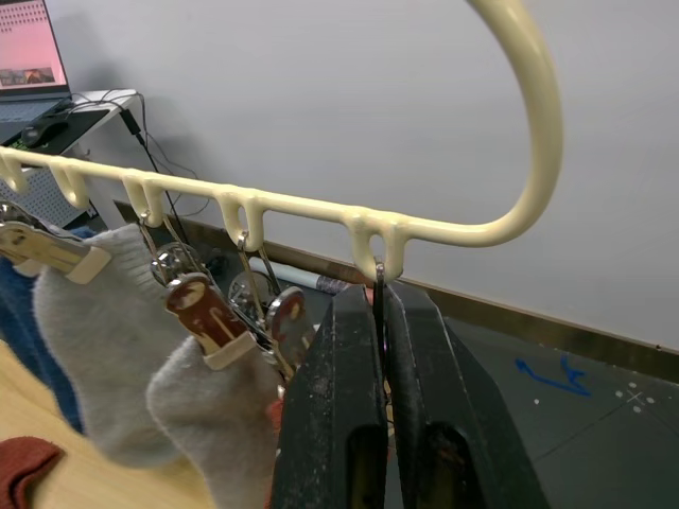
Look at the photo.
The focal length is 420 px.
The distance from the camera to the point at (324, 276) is 1.304 m.
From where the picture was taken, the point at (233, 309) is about 0.158 m away.
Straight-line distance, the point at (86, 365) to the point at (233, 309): 0.121 m.
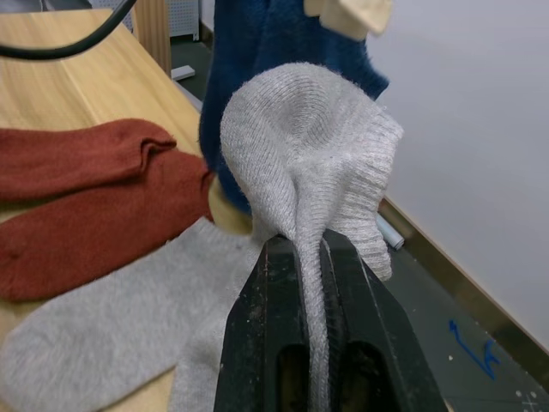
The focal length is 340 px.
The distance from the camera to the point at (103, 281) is 0.239 m.
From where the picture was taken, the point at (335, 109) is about 0.114 m away.
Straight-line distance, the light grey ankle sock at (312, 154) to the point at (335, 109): 0.018 m.
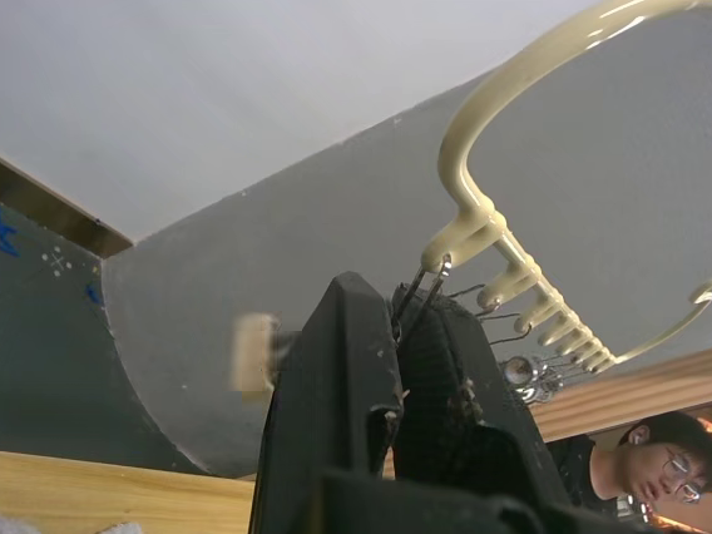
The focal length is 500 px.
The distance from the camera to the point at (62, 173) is 0.917 m.
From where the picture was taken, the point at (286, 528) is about 0.060 m away.
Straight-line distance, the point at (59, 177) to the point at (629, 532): 1.074 m.
